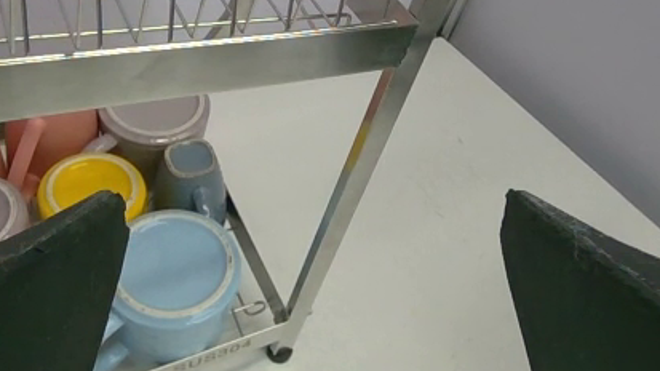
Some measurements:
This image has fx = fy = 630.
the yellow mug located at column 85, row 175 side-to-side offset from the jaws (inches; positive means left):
7.4
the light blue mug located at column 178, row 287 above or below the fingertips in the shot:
below
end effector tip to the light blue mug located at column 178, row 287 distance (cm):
33.3
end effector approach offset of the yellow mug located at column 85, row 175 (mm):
206
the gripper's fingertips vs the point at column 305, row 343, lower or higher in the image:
higher
